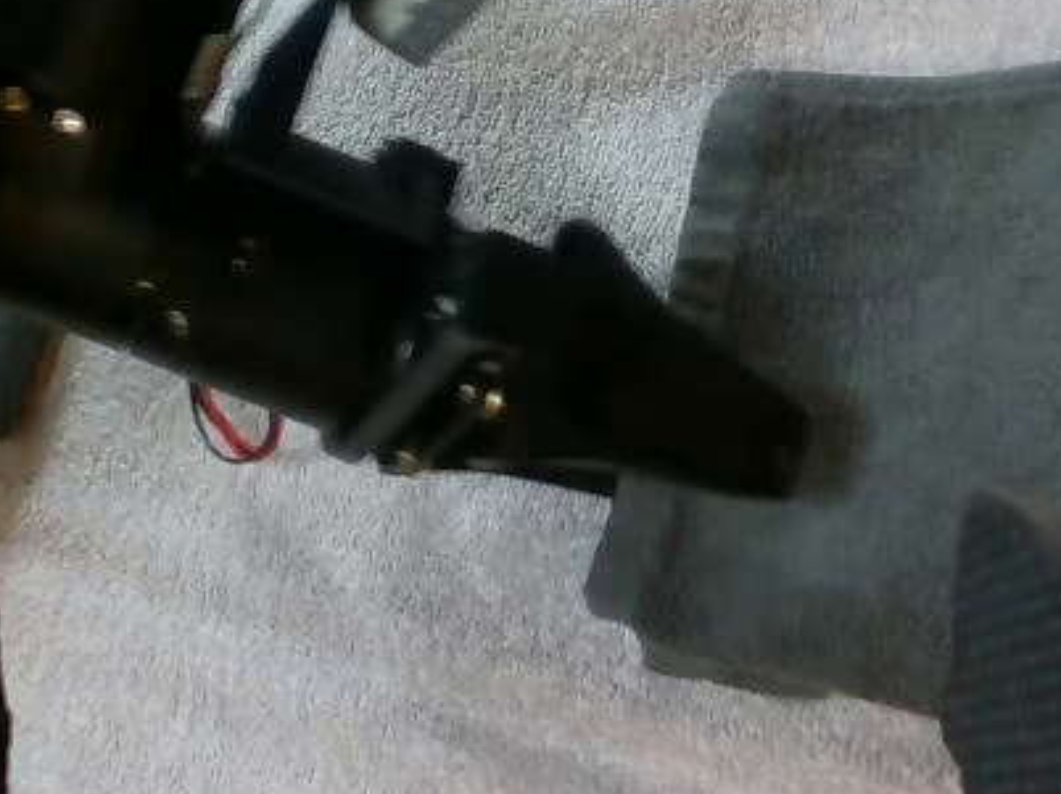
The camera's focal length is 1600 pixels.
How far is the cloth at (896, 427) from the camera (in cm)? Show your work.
Physical span: about 16.2 cm
Endpoints: (896, 80), (896, 702)
Span in the image = 702 - 80 = 622 px
Distance from the camera = focal length * physical span / span in the image = 1600 * 16.2 / 622 = 41.7 cm
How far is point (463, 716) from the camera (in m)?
0.43
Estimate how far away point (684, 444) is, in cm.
35.1
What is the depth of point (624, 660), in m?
0.41
